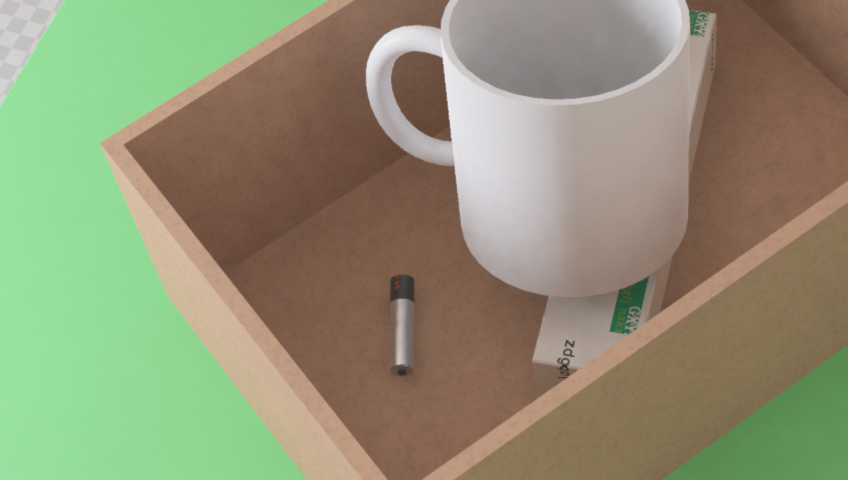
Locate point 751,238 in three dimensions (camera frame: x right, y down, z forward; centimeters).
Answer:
(14.0, -0.1, 82.9)

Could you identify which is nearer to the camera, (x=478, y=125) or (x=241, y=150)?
(x=478, y=125)

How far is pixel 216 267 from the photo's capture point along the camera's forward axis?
712 millimetres

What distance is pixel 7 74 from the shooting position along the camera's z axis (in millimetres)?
1727

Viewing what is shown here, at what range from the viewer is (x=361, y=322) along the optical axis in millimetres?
829

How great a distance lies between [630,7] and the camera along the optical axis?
75.6 centimetres

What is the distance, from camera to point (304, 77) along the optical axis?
78.7 centimetres

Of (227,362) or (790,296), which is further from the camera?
(227,362)

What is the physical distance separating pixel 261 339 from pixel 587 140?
137mm

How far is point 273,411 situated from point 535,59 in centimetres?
17.6

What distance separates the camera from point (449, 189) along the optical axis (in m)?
0.86

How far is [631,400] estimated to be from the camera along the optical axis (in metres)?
0.70

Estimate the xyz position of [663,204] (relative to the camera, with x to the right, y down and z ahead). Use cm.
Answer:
(9.1, -1.4, 74.1)

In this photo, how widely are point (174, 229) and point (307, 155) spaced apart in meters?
0.12

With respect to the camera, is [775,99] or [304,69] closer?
[304,69]

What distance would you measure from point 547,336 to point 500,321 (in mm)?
53

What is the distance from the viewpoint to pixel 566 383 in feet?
2.20

